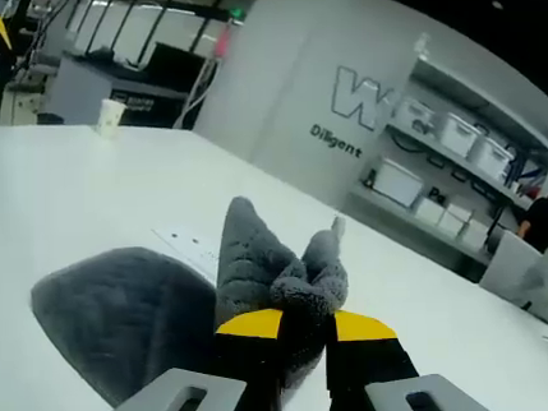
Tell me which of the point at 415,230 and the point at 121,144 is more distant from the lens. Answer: point at 415,230
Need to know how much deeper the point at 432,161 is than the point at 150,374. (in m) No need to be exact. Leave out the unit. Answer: 2.0
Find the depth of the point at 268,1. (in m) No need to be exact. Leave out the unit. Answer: 2.1
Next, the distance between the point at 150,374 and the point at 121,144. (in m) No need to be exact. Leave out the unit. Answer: 0.6
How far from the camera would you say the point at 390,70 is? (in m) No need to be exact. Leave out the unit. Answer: 2.1
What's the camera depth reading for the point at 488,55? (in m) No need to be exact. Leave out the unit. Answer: 1.8
